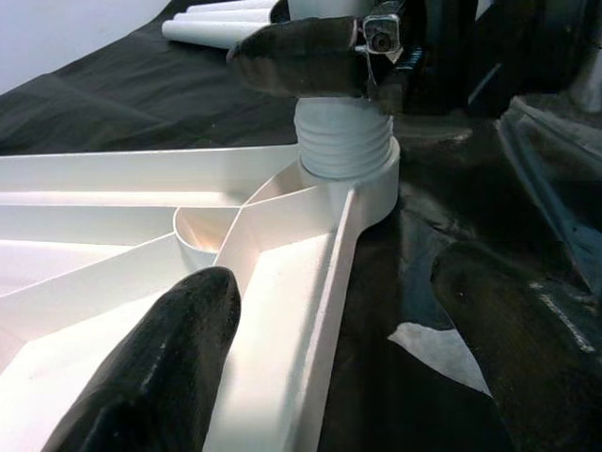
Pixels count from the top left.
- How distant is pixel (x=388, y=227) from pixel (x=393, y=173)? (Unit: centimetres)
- About 2.9 cm
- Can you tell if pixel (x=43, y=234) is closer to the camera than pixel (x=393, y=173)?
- No
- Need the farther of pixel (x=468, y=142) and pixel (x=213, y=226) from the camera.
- Pixel (x=468, y=142)
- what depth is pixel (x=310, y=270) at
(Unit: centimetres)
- About 18.9 cm
